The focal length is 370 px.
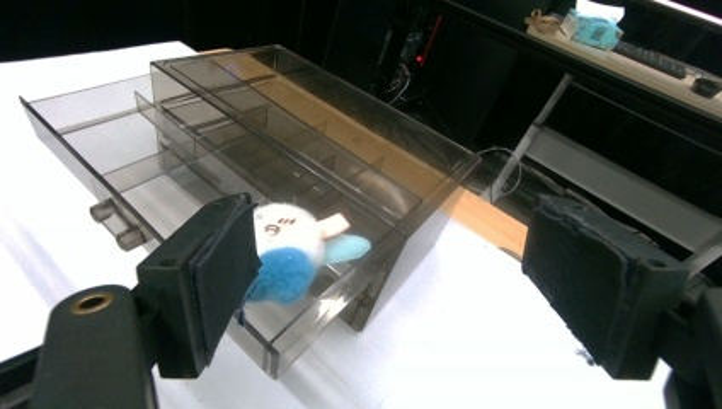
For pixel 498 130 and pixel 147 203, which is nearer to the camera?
pixel 147 203

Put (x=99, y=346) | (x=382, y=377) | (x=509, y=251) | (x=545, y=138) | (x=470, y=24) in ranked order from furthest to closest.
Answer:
(x=545, y=138)
(x=470, y=24)
(x=509, y=251)
(x=382, y=377)
(x=99, y=346)

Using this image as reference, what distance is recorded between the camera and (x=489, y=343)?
29.0cm

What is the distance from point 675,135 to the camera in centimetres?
123.5

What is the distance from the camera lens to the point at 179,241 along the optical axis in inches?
2.89

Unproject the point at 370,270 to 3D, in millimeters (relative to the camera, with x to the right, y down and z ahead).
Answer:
(6, 37, 208)

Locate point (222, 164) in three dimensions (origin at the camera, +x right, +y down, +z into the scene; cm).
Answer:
(-9.2, -2.6, 24.6)

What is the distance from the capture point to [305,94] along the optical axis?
0.363 metres

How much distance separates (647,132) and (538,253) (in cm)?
154.2

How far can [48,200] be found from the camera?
0.285m

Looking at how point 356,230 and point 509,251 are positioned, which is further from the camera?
point 509,251

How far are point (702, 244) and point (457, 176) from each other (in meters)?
1.579

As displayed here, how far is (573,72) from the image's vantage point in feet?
2.921

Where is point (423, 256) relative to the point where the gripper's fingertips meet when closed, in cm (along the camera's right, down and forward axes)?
(4.6, 4.0, 21.4)

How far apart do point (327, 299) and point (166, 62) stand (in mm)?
228

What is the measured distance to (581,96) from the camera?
134.6 centimetres

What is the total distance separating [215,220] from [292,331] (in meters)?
0.096

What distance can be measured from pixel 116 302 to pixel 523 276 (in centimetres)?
35.9

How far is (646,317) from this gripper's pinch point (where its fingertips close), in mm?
64

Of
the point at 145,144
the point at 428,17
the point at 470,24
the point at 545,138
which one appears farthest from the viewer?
the point at 428,17

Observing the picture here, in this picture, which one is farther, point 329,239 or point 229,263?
point 329,239

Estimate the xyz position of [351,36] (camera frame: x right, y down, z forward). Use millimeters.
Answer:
(-34, -657, 1449)

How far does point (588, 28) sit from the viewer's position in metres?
1.027

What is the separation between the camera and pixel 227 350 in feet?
0.771

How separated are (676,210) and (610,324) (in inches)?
65.57

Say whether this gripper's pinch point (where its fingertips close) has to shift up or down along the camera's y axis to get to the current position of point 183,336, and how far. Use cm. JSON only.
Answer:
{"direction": "down", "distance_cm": 1.7}

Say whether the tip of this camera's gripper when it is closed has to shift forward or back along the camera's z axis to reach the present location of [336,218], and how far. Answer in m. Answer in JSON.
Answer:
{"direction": "forward", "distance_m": 0.091}
